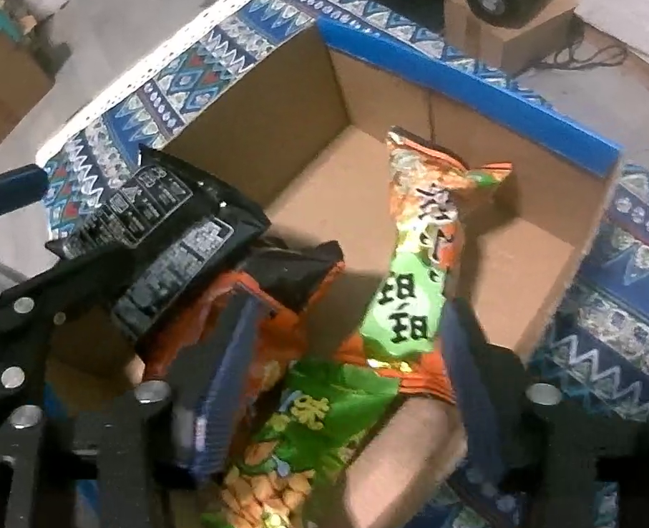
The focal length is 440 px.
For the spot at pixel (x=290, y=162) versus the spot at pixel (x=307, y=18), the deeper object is the spot at pixel (x=307, y=18).
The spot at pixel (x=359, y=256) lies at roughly 0.316 m from the camera.
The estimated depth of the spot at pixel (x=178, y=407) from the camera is 0.077 m.
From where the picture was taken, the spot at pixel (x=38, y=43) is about 1.364 m away.
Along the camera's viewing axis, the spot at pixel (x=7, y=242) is 1.001 m out.
